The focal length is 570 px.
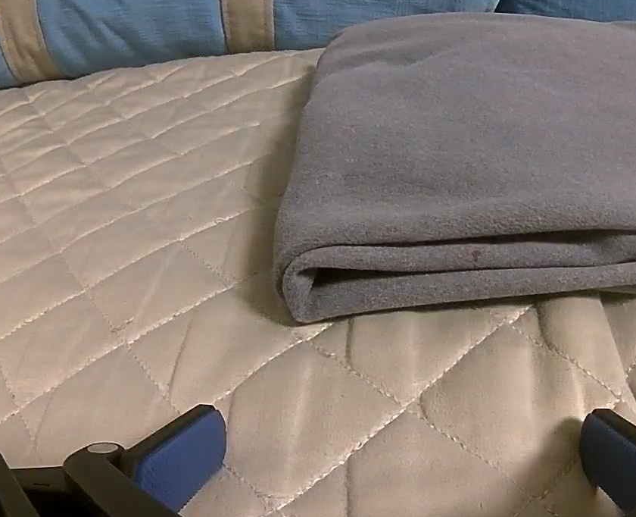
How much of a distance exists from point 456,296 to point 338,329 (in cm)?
3.9

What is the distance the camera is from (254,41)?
433mm

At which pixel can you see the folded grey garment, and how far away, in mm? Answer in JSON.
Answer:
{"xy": [565, 174], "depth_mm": 175}

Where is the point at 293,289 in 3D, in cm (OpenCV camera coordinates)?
(-0.8, 1.0, 17.4)

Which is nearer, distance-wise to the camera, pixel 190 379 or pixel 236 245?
pixel 190 379

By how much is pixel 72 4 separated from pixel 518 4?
0.374 m

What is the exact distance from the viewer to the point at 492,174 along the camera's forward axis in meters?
0.179

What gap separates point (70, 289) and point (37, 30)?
0.328 m

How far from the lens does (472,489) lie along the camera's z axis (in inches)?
4.96

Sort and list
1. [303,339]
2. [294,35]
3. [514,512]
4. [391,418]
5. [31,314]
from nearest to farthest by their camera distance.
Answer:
[514,512] → [391,418] → [303,339] → [31,314] → [294,35]

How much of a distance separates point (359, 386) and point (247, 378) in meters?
0.034

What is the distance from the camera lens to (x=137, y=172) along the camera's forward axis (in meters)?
0.297

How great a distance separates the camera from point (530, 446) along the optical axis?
0.133 m

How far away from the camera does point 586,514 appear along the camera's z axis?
0.114m

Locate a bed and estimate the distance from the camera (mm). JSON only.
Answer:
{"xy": [50, 258], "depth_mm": 238}

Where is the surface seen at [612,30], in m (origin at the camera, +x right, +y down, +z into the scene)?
(0.161, -0.132, 0.266)

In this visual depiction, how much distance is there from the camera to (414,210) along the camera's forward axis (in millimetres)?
172

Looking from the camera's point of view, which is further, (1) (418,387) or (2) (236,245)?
(2) (236,245)

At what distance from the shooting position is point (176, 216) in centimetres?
25.0
